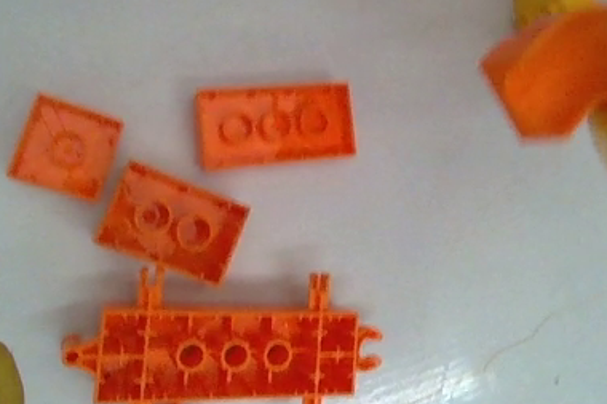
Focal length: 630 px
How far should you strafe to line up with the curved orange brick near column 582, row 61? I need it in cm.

Roughly 8.2 cm right for the curved orange brick near column 582, row 61.

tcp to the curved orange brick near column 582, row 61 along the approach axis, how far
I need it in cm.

12.5 cm ahead.

